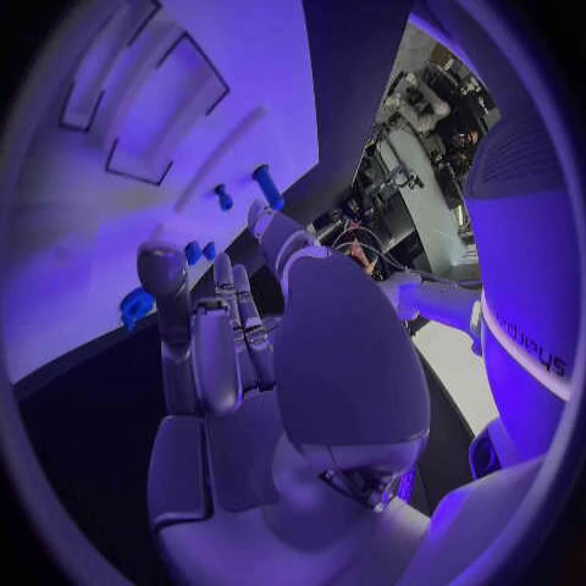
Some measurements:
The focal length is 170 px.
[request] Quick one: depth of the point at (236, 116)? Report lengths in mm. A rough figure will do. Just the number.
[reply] 92
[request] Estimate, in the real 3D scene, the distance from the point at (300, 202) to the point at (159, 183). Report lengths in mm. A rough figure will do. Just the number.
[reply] 320
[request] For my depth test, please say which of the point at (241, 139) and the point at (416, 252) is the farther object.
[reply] point at (416, 252)
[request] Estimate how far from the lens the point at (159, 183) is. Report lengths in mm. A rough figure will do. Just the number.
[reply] 77
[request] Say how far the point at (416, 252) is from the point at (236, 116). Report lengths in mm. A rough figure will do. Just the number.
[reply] 3163
